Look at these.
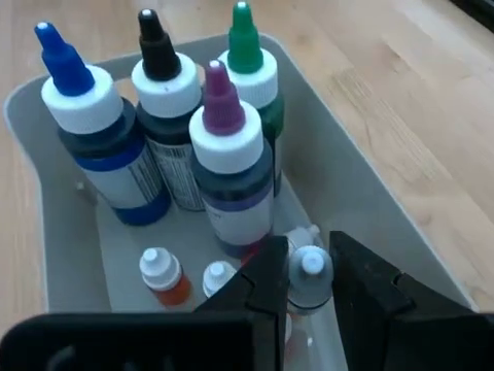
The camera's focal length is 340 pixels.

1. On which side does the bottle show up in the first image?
left
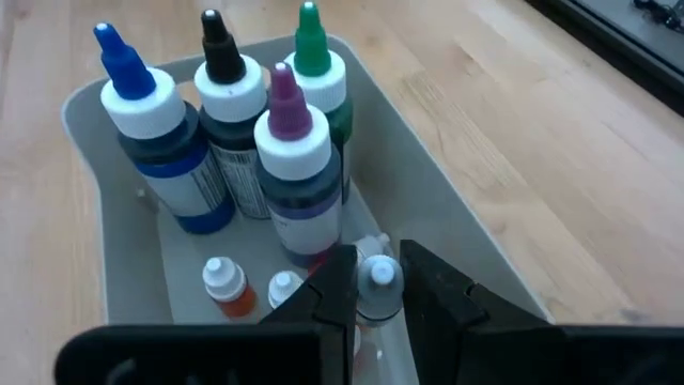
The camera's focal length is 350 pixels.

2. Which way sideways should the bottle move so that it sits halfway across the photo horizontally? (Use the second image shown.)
right
